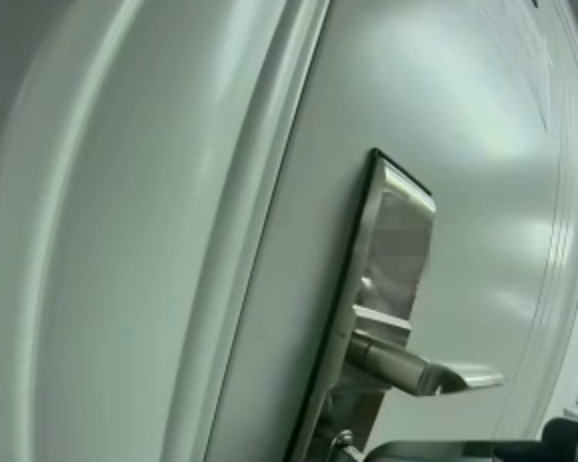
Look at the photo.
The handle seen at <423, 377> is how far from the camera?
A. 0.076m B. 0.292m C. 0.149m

C.

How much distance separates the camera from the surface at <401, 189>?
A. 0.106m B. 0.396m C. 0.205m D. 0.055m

C.

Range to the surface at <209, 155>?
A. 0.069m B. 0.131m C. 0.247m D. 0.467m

B.

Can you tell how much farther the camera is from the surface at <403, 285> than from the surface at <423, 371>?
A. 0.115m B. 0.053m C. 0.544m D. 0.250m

B.

